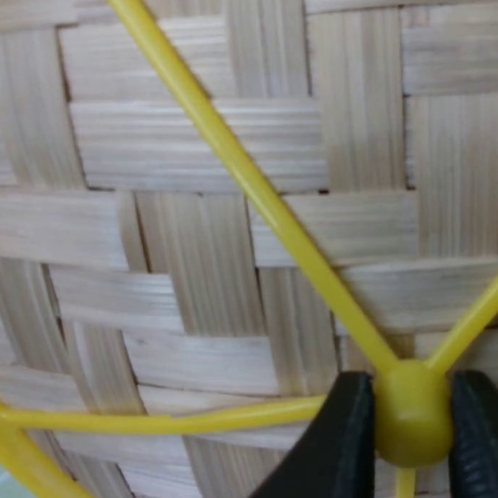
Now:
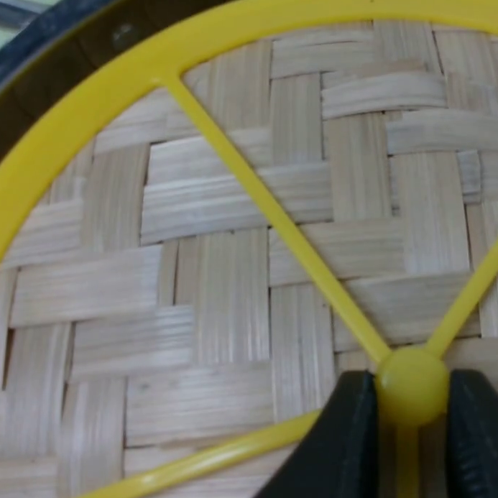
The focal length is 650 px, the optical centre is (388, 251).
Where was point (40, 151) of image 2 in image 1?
out of view
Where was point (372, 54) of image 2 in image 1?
out of view
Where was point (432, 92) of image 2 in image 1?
out of view
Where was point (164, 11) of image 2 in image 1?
out of view
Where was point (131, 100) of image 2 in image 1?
out of view
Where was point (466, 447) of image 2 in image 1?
on the gripper
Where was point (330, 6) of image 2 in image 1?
out of view
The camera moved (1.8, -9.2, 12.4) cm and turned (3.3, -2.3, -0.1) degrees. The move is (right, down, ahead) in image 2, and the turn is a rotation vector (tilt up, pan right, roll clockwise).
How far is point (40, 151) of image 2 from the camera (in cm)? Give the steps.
Same point in image 1: out of view, so can't triangulate
Depth ~ 16.0 cm
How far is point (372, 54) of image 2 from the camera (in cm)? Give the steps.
Same point in image 1: out of view, so can't triangulate
Depth ~ 16.4 cm
